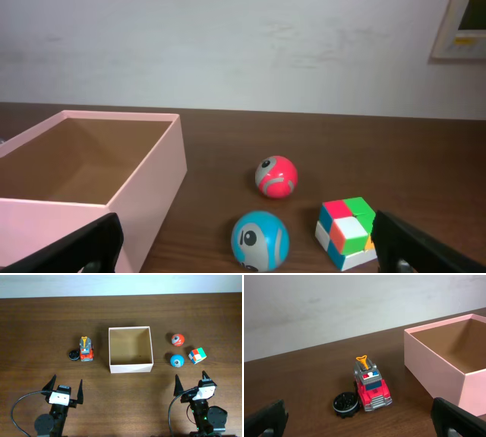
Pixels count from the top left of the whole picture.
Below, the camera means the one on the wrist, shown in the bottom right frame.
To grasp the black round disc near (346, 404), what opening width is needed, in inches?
2.0 in
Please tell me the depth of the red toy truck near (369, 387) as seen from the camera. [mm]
285 mm
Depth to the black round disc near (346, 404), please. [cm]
30.3 cm
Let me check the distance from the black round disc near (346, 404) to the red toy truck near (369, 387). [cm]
6.2 cm
